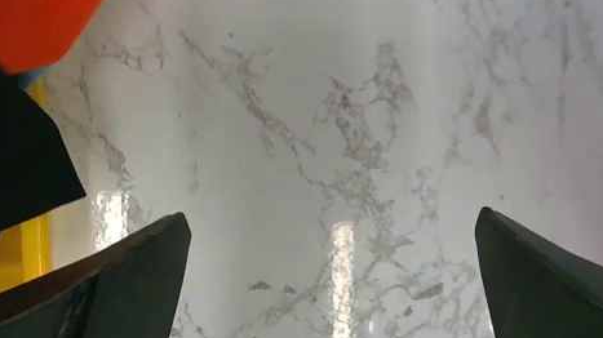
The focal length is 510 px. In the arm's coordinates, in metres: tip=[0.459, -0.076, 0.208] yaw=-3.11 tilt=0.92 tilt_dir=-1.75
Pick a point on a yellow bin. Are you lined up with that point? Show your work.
Yellow bin: pixel (8, 271)
Going straight down, the gripper lands at: (255, 191)
Offset right in the image ~ -0.143 m
Offset up in the image ~ -0.044 m
Image right, in the arm's axes = (cos(yaw), sin(yaw)) = (cos(-3.11), sin(-3.11)) = (-1.000, -0.032)
Image up, in the arm's axes = (-sin(yaw), cos(yaw)) = (0.032, -1.000)
Move = offset right * image right + offset up * image up = -0.143 * (-1.000, -0.032) + (-0.044) * (0.032, -1.000) = (0.142, 0.049) m
Goal = tip + move = (0.459, -0.076) + (0.142, 0.049) = (0.601, -0.027) m
Length of the move = sqrt(0.142**2 + 0.049**2) = 0.150 m
Lined up (within 0.02 m)? 0.150 >= 0.02, so no
